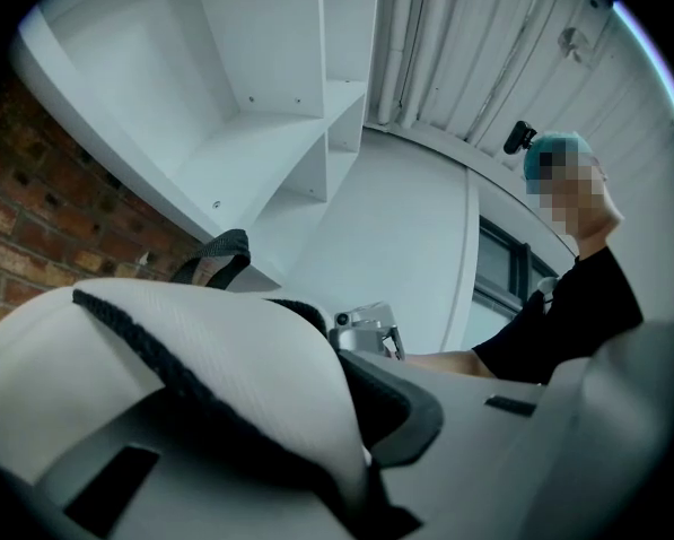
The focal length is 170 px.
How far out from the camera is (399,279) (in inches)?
32.75

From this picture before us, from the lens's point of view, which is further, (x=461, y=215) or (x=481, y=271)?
(x=481, y=271)

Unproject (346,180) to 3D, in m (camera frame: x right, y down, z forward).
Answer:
(0.060, -0.567, 1.004)

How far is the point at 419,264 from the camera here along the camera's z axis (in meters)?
0.858

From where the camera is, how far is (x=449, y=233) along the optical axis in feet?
3.038

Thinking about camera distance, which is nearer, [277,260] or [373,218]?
[277,260]

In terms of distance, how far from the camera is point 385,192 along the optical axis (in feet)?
3.230

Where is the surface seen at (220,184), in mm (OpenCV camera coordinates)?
(-190, -141, 228)

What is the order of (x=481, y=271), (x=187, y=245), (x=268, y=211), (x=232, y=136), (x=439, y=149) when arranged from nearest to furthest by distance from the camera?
(x=232, y=136), (x=187, y=245), (x=268, y=211), (x=439, y=149), (x=481, y=271)

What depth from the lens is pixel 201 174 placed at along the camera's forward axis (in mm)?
235

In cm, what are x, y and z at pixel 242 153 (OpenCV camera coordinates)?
(-17.2, -21.6, 25.1)

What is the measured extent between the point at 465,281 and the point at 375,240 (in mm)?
561

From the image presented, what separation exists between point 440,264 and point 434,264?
4.5cm

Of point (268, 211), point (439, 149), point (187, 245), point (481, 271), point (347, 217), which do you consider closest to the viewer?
point (187, 245)

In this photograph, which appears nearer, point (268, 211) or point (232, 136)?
point (232, 136)

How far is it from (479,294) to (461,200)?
0.710m

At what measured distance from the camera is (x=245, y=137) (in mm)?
264

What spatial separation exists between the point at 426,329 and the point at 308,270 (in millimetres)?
649

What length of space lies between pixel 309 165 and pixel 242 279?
391 millimetres

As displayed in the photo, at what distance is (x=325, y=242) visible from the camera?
876mm

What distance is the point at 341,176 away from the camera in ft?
1.971

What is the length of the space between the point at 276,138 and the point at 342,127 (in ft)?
1.422

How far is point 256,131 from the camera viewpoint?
26.9cm
